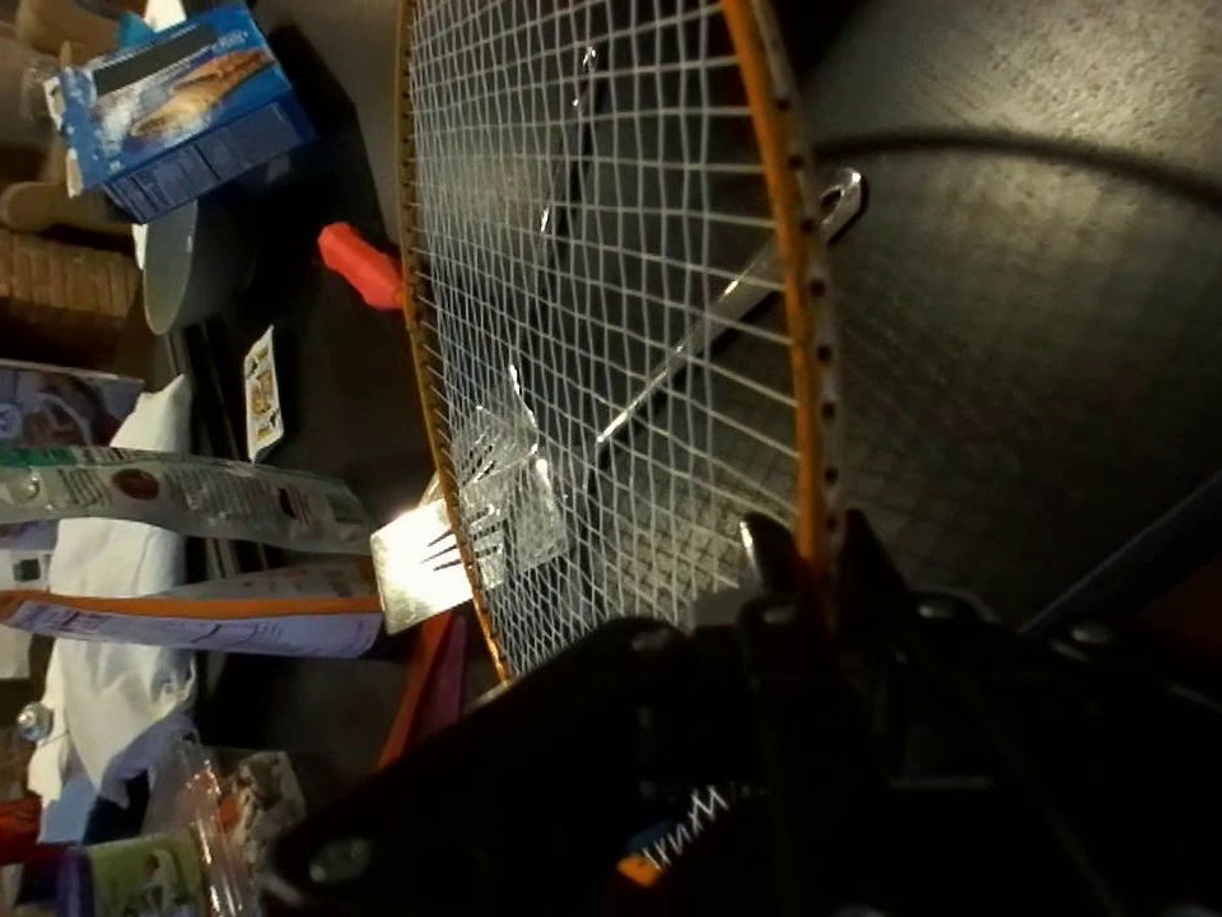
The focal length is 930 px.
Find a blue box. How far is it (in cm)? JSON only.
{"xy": [183, 107], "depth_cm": 69.3}
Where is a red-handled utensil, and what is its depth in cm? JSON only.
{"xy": [362, 263], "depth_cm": 57.8}
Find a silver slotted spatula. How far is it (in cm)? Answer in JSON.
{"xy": [418, 569], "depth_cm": 45.4}
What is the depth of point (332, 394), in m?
0.66
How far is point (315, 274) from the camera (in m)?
0.69
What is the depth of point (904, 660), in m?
0.12
